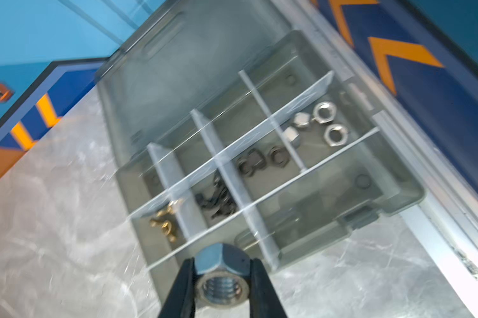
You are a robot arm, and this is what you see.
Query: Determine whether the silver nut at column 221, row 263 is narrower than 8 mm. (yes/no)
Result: no
